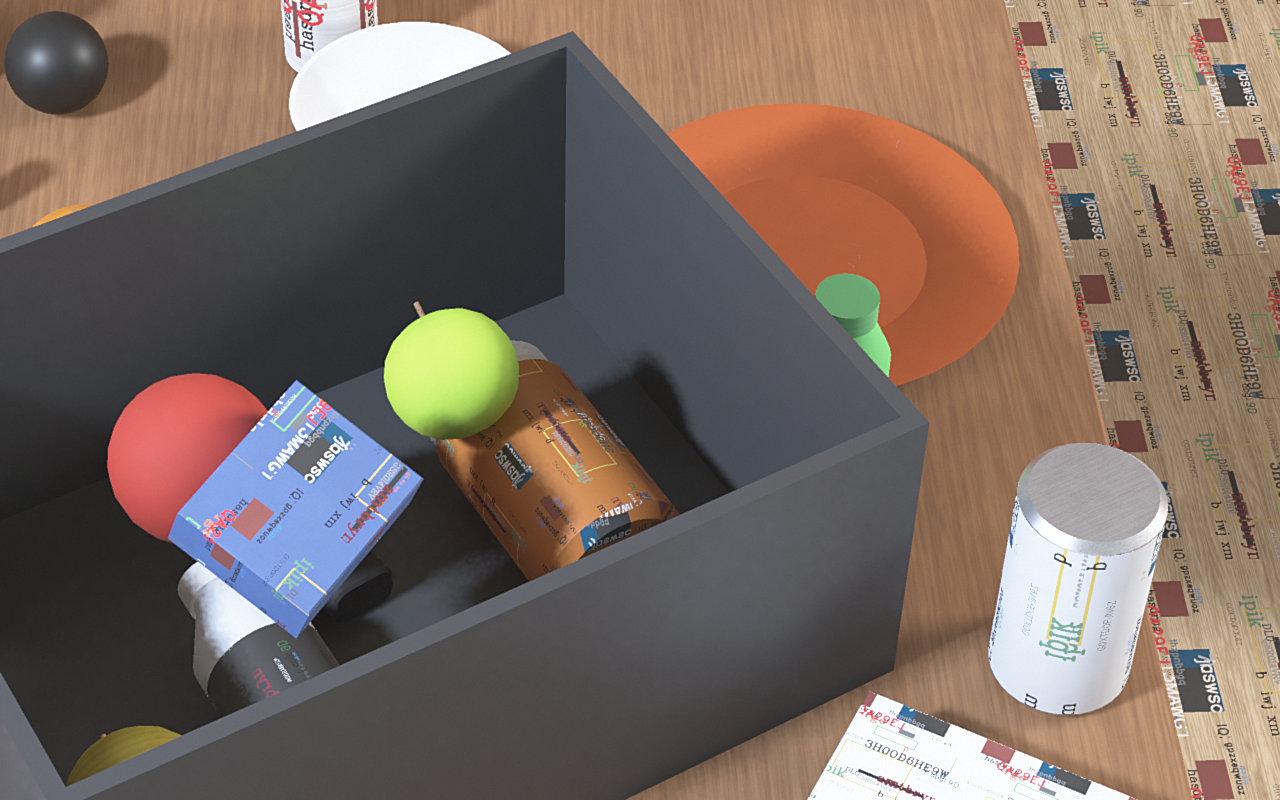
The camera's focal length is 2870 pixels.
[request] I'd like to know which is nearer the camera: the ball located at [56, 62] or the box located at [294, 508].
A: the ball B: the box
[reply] B: the box
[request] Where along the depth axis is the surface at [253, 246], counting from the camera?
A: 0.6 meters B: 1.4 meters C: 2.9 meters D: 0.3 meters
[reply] B: 1.4 meters
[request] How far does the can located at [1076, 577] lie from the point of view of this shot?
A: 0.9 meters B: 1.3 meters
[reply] B: 1.3 meters
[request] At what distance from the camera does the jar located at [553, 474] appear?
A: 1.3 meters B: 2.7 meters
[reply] A: 1.3 meters
